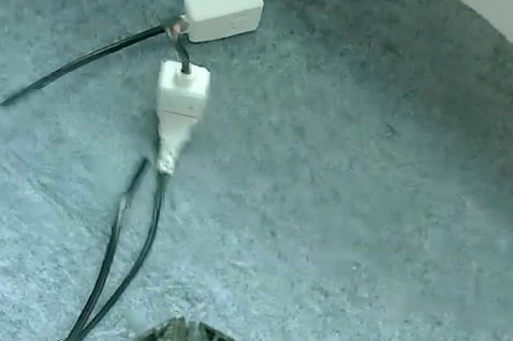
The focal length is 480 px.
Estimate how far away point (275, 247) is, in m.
0.32
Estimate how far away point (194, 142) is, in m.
0.32
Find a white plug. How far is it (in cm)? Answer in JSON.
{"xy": [218, 12], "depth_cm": 31.8}
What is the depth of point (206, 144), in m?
0.33
